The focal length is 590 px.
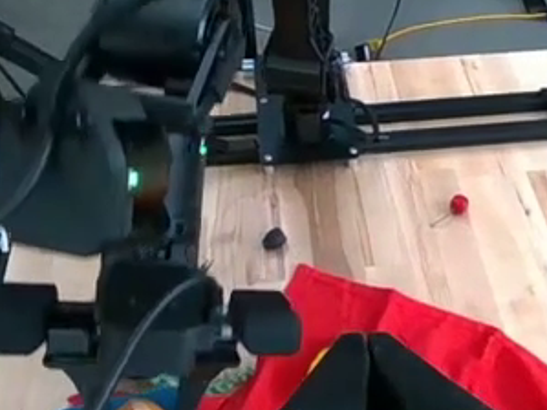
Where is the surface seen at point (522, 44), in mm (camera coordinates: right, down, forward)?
(1000, -641, 2368)

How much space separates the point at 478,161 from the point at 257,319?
1.633ft

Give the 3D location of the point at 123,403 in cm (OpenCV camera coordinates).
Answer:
(-9.7, 12.9, 38.1)

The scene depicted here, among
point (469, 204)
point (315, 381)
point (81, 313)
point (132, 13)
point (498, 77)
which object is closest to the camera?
point (315, 381)

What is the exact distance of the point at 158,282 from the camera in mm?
307

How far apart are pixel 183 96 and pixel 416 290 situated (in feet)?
1.35

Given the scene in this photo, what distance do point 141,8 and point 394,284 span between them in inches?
16.72

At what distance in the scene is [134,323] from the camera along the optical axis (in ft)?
0.97

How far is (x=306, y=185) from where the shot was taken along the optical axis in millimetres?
746

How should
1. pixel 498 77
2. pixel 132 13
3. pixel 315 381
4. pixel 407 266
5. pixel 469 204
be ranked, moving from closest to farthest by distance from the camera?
pixel 315 381
pixel 132 13
pixel 407 266
pixel 469 204
pixel 498 77

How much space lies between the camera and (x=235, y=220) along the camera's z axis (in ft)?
2.35

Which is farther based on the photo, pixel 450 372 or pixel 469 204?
pixel 469 204

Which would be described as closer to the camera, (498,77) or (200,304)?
(200,304)

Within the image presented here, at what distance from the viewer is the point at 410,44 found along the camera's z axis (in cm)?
239.3

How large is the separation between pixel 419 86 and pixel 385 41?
161.7 centimetres

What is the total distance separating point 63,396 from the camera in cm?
58.4

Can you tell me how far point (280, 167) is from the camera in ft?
2.52

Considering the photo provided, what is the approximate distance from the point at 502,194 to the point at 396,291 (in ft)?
0.67

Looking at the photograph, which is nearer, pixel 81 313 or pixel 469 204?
pixel 81 313

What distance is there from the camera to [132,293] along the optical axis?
304mm

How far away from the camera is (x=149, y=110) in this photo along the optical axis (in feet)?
0.95

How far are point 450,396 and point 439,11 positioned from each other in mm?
2679

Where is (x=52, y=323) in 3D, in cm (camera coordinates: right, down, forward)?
(-12.6, 6.8, 34.2)
